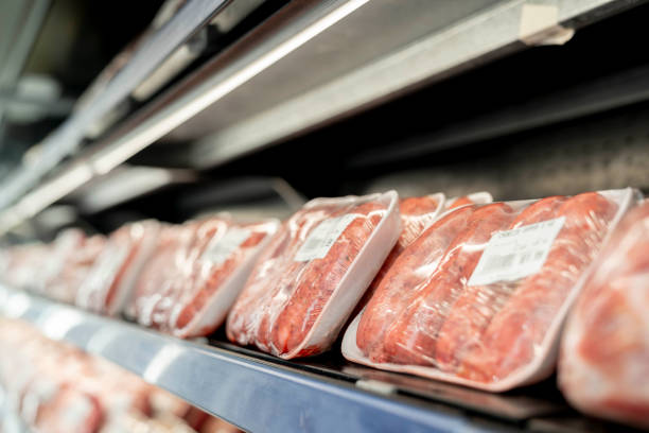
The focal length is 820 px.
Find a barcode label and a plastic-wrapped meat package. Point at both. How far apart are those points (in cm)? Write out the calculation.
Barcode label: pixel (516, 253), depth ≈ 57.7 cm
Plastic-wrapped meat package: pixel (485, 291), depth ≈ 57.4 cm
Offset across the image ≈ 3.5 cm
Depth offset = 57.7 - 57.4 = 0.3 cm
Total distance = √(offset across the image² + depth offset²) = √(3.5² + 0.3²) = 3.5 cm
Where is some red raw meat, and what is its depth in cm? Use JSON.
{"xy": [541, 292], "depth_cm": 53.7}
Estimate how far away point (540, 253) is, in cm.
56.0
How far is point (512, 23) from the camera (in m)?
0.684
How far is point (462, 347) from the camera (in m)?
0.558
